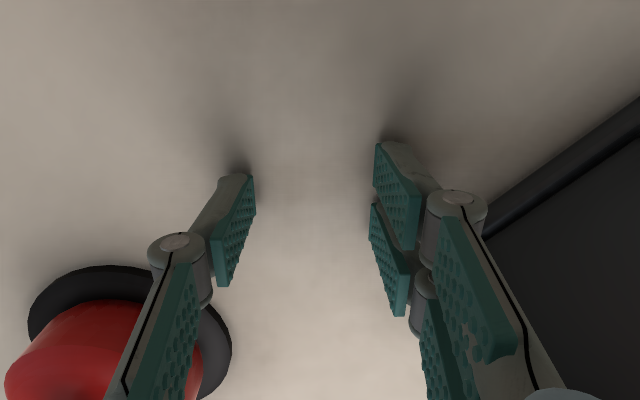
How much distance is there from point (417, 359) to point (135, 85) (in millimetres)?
193

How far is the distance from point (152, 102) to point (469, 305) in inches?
4.99

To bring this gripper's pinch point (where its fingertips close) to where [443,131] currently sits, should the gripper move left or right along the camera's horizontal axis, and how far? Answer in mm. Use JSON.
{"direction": "right", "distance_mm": 51}

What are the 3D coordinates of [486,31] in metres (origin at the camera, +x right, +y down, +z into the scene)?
(0.057, -0.058, 0.121)

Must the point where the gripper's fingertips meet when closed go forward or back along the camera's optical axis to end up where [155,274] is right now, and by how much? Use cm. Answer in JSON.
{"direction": "back", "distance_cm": 3.8}

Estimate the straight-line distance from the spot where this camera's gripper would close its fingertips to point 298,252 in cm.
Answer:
3.9

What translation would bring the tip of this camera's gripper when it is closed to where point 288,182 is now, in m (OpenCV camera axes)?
(-0.011, -0.013, 0.017)

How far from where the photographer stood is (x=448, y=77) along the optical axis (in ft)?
0.421

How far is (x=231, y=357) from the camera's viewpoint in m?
0.194

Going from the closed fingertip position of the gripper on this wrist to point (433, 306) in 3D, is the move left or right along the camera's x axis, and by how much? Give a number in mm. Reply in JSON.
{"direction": "right", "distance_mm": 33}

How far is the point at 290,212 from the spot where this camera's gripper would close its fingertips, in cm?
2.6

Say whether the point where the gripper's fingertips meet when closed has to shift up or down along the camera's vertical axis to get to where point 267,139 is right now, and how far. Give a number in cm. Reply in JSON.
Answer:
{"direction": "up", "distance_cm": 2.9}

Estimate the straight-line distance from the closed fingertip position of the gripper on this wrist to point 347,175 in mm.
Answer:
26

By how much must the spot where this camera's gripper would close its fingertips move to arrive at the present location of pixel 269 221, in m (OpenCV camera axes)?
(-0.020, 0.004, 0.026)

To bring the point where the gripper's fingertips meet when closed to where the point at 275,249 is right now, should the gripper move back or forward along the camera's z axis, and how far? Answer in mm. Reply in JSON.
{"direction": "forward", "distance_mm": 33}

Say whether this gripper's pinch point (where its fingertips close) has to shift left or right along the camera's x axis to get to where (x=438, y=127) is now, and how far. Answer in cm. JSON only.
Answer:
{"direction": "right", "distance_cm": 4.9}

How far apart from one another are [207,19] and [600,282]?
0.148 meters

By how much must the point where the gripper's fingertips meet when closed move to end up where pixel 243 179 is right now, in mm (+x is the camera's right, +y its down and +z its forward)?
(-27, -13, 4)

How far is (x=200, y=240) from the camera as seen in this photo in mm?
97

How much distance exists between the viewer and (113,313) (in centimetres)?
15.7
